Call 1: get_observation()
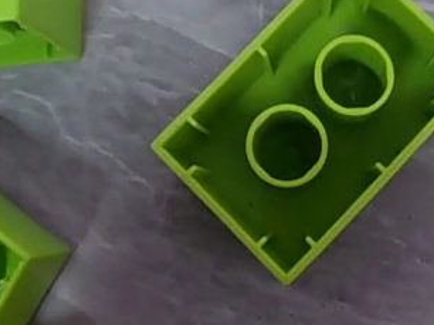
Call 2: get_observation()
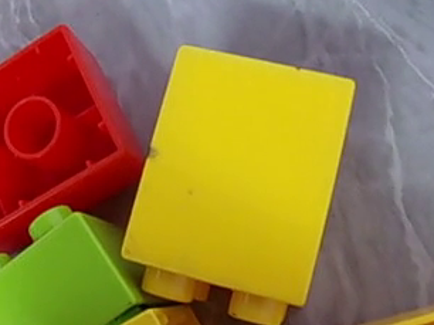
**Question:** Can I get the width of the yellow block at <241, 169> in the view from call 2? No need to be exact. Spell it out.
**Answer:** Three centimetres.

